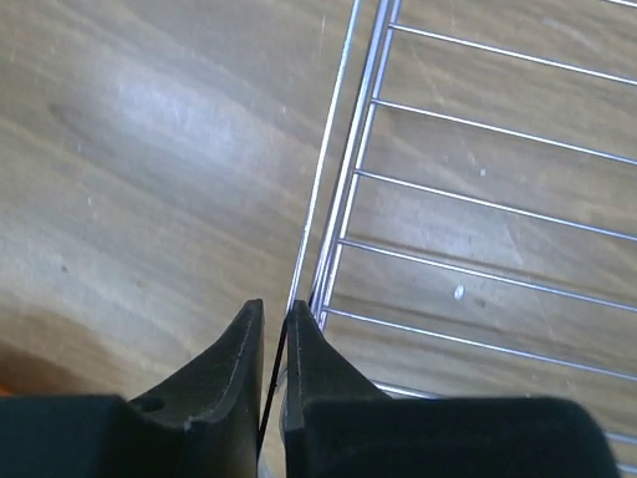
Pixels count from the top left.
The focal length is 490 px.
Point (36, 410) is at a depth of 33 millimetres.
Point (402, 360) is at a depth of 242 millimetres.
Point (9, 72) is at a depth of 220 millimetres.
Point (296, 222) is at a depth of 232 millimetres.
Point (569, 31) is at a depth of 226 millimetres.
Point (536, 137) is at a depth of 231 millimetres.
